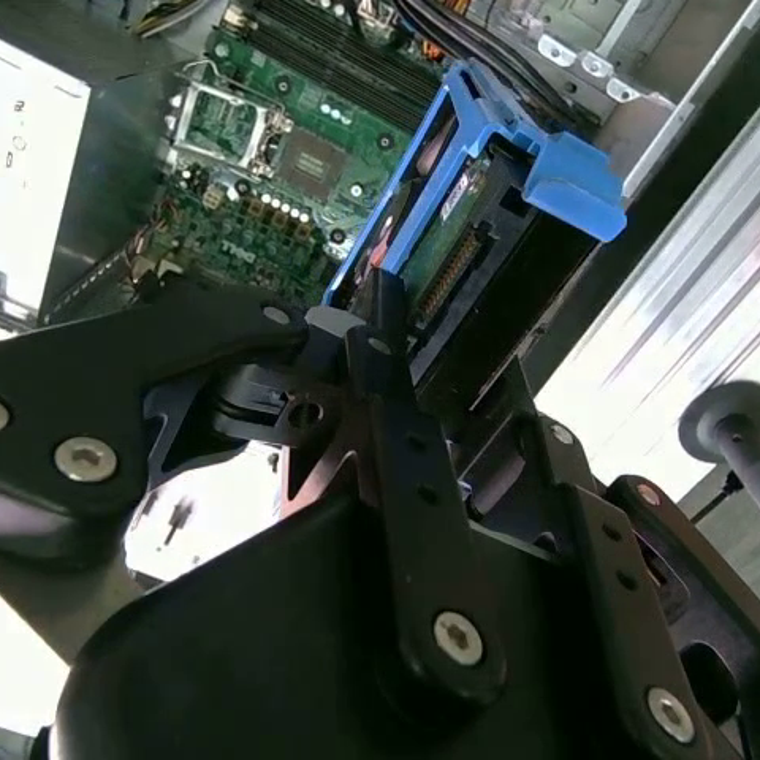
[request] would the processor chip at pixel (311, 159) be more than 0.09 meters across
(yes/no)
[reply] no
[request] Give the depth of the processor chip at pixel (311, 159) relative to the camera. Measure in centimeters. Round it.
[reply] Looking through the camera, the processor chip at pixel (311, 159) is about 43 centimeters away.
